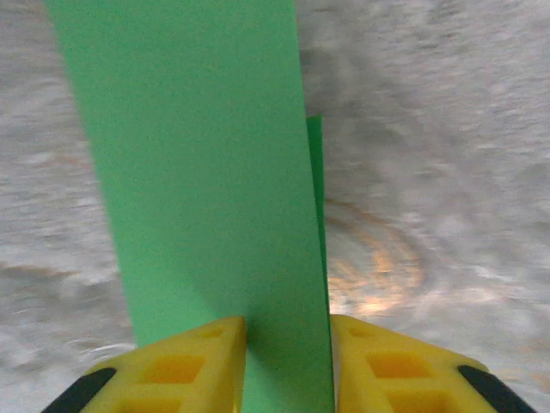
Of the surface at 219,27 and the surface at 9,259, which one is farther from the camera? Answer in a sentence.
=> I think the surface at 9,259.
So how far away from us is the surface at 402,201 in this picture? No need to be exact. Tell me briefly.
=> Close to 118 mm.
Camera distance of the surface at 189,212? No need to be exact. Answer in a sentence.
=> Its depth is about 103 mm.
camera to the surface at 39,70 distance pls
No need to be exact. Answer in a sentence.
=> The surface at 39,70 sits about 121 mm away.
